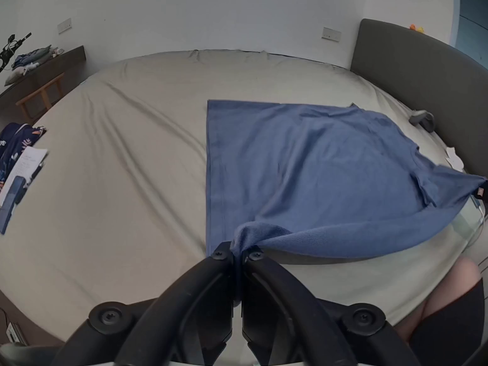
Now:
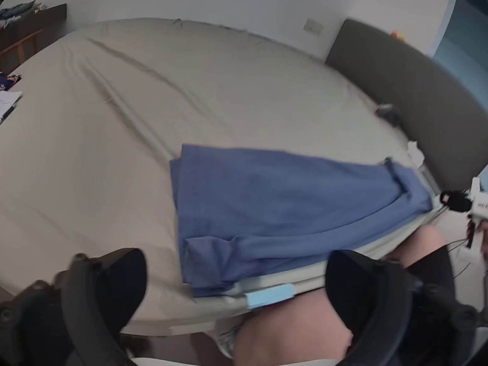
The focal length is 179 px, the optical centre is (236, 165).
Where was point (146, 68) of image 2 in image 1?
[162, 121]
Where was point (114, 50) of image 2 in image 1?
[131, 98]
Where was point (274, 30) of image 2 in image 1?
[292, 46]
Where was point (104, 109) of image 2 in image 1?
[122, 179]
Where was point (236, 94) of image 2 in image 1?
[257, 141]
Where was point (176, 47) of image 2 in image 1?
[193, 86]
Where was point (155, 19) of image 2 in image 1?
[172, 53]
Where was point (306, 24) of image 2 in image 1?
[323, 34]
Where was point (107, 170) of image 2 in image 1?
[129, 250]
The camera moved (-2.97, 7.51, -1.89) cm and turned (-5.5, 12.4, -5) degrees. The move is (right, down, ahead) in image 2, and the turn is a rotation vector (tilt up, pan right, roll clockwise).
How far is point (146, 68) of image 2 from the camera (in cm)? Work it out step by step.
Same point in image 1: (162, 121)
Lens distortion: too large to triangulate
Depth by eye ≈ 36.3 cm
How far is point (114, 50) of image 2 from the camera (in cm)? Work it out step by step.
Same point in image 1: (131, 98)
Lens distortion: too large to triangulate
Depth by eye ≈ 41.3 cm
